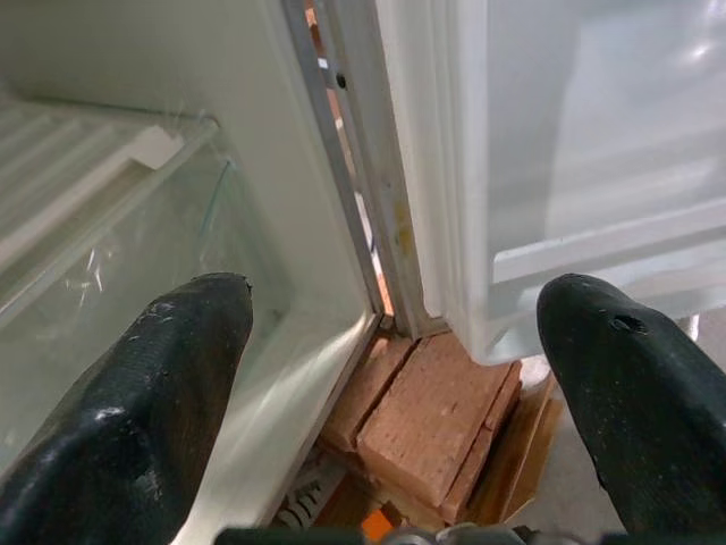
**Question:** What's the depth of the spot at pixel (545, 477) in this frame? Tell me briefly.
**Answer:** Maybe 57.4 cm.

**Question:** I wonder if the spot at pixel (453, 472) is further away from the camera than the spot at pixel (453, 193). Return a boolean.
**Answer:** True

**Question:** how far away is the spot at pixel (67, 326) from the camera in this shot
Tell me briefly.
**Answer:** Estimated at 29.0 cm.

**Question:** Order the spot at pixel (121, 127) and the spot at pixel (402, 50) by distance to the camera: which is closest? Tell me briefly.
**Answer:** The nearer one is the spot at pixel (402, 50).

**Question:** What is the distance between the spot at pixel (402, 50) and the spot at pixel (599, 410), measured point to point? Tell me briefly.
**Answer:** Just about 21.2 cm.

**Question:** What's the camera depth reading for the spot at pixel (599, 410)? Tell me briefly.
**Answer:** 8.1 cm, roughly.

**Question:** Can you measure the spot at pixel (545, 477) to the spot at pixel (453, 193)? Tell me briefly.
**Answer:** My estimate is 46.8 cm.

